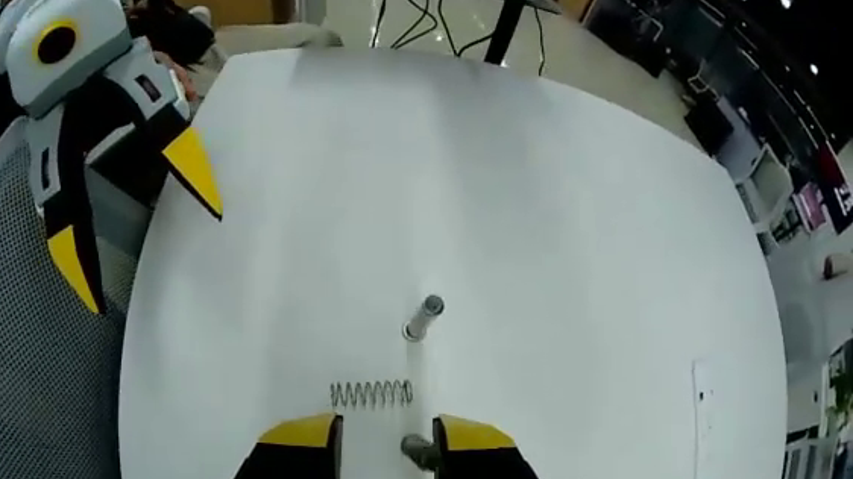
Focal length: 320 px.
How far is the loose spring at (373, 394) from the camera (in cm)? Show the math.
Actual span ≈ 5.4 cm
Endpoints: (331, 397), (412, 393)
Span in pixels = √((412 − 331)² + (397 − 393)²) = 81 px
Depth = focal length × actual span ÷ span in pixels = 320 × 5.4 ÷ 81 = 21.3 cm
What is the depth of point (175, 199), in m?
0.25
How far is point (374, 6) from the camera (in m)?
1.98
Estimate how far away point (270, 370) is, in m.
0.20
